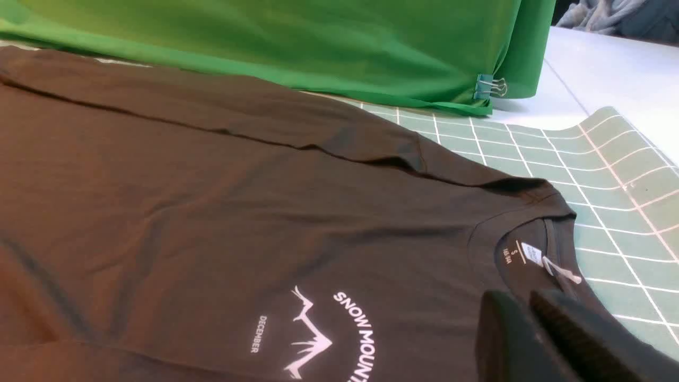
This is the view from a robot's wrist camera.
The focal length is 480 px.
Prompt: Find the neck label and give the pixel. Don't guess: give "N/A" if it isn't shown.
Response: [530, 254]

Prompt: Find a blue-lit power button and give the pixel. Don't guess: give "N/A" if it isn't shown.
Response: N/A

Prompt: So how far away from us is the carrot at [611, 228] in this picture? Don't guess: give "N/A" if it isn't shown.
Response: N/A

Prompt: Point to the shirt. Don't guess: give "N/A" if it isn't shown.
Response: [212, 212]

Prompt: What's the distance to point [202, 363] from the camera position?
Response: 28.5 centimeters

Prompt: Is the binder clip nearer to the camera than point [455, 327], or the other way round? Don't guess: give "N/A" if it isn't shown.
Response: Point [455, 327]

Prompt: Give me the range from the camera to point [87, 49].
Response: 66.1 centimeters

